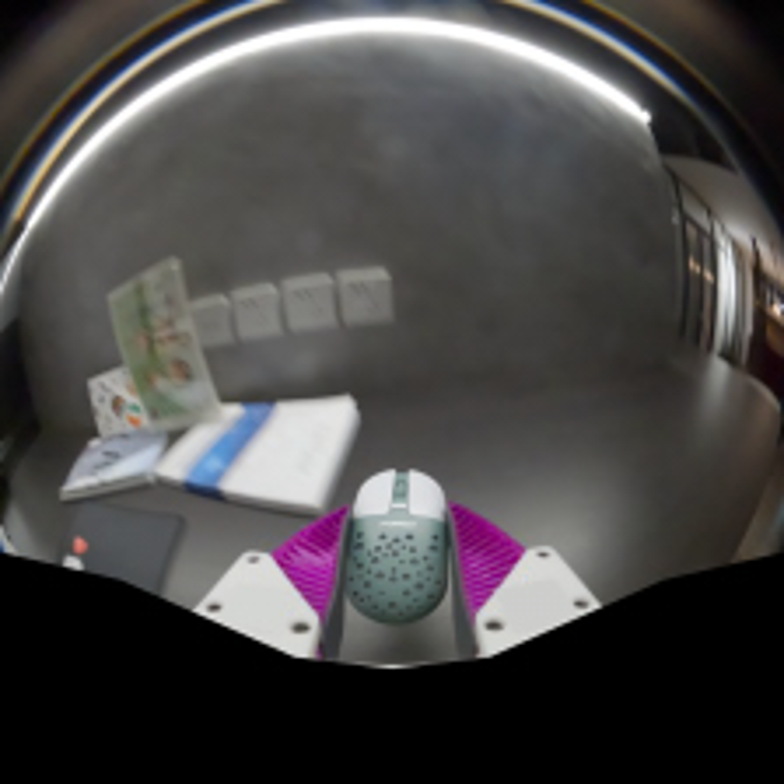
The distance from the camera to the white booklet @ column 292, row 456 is 39.5 cm.
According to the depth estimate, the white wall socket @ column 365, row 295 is 52.8 cm from the camera.
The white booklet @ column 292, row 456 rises 3.7 cm from the counter.
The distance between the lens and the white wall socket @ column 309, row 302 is 51.9 cm.
